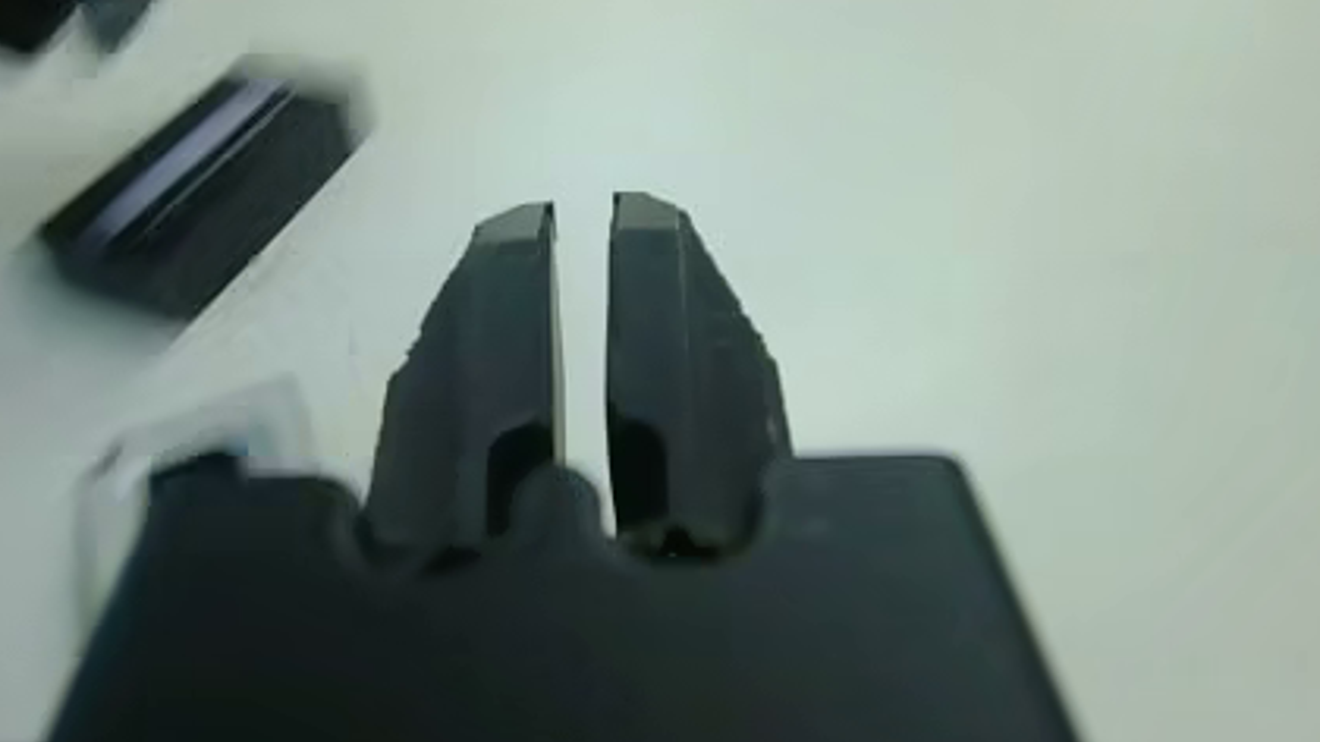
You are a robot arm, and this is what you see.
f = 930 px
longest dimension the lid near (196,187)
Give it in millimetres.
116 mm
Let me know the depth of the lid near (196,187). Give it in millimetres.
319 mm
